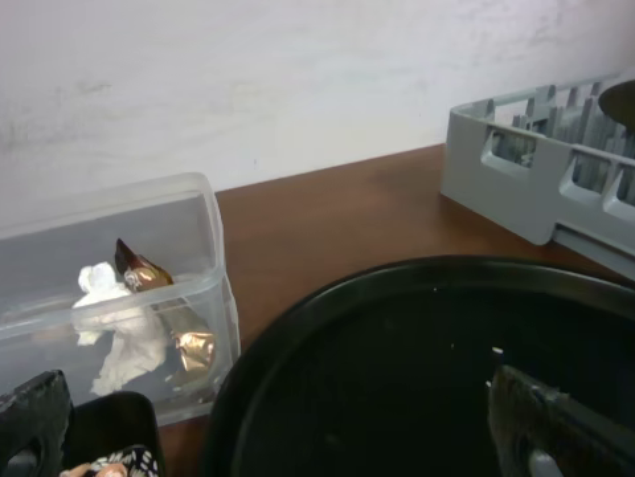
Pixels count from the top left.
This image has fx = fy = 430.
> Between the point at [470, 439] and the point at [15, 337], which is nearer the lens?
The point at [15, 337].
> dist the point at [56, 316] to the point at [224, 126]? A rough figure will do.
41 centimetres.
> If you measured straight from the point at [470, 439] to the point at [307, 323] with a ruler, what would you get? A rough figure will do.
14 centimetres.
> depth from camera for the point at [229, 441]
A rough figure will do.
26 centimetres.
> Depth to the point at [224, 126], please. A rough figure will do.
58 centimetres.
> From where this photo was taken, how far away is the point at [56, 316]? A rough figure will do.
23 centimetres.
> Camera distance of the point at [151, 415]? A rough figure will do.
25 centimetres.
